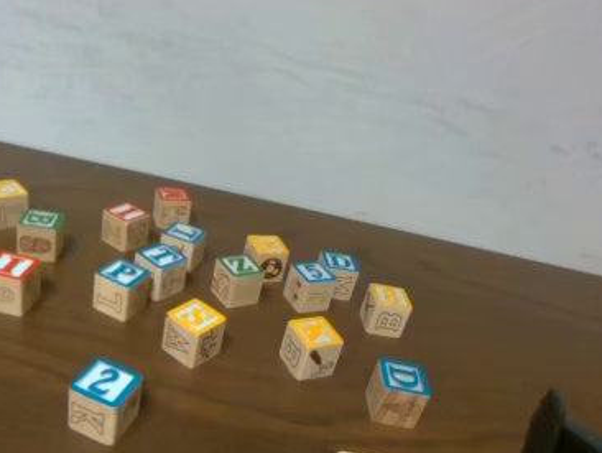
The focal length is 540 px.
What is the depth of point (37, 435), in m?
0.29
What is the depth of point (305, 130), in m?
0.57
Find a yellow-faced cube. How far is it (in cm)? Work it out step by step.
Location: (196, 323)
Edge pixels: (176, 357), (210, 307)
Size in the image = sqrt((210 - 176)**2 + (357 - 307)**2) = 60 px
Actual size ~ 4.1 cm
Distance from the camera = focal length * actual size / size in the image = 540 * 4.1 / 60 = 36.9 cm
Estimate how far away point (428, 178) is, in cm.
58.9
